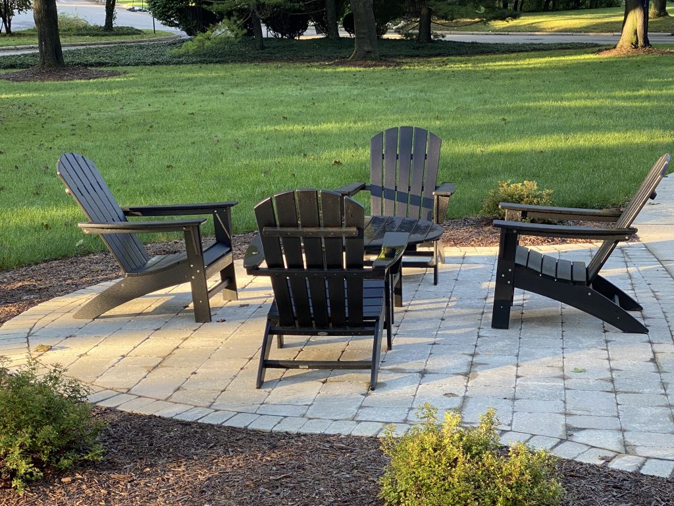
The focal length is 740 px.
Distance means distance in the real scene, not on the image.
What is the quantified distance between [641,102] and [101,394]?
571 inches

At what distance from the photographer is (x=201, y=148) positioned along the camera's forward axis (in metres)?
12.7

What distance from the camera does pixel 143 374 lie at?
4.62m

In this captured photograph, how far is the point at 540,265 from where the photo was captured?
5.17 meters

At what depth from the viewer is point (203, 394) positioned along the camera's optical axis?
14.1 ft

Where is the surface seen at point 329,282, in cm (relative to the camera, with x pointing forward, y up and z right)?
(425, -17, -4)

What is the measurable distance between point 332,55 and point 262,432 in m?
27.1

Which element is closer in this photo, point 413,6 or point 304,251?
point 304,251

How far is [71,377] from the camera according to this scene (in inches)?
182

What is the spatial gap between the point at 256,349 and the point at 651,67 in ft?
67.0

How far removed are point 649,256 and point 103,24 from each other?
45412mm

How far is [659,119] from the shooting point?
13742 millimetres

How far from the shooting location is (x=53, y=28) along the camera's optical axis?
82.9 ft

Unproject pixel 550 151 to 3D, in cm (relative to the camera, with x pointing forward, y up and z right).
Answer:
(1138, 156, 327)

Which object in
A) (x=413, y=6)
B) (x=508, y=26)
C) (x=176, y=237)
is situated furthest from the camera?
(x=508, y=26)

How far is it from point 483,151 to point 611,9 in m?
42.0

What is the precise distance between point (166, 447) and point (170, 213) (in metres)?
2.61

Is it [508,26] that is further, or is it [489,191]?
[508,26]

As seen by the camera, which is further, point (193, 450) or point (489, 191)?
point (489, 191)

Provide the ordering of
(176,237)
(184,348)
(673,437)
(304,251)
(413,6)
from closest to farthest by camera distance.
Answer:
(673,437)
(304,251)
(184,348)
(176,237)
(413,6)

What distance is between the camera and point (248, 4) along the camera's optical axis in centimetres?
2694

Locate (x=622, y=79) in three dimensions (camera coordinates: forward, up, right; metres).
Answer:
(19.62, 4.58, 7.55)

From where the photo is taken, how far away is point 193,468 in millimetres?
3441
